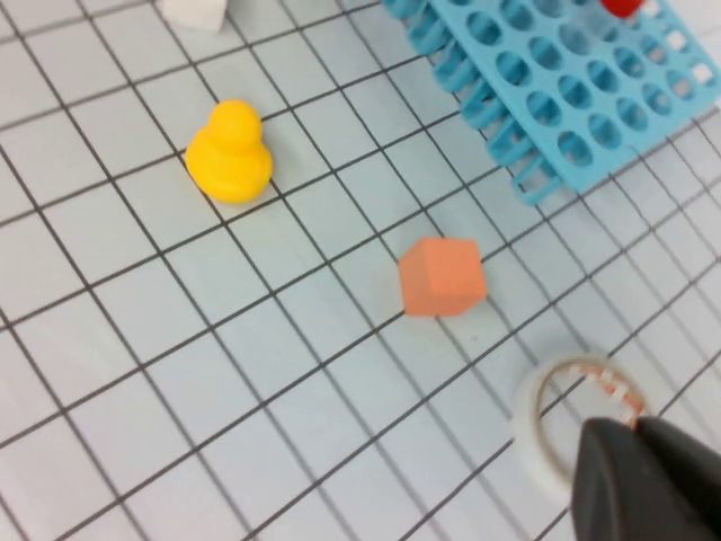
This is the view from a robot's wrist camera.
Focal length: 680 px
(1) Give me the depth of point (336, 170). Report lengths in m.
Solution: It's roughly 0.434 m from the lens.
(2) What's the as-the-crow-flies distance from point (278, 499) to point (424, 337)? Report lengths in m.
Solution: The distance is about 0.129 m.
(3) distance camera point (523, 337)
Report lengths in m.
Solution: That's 0.438 m.
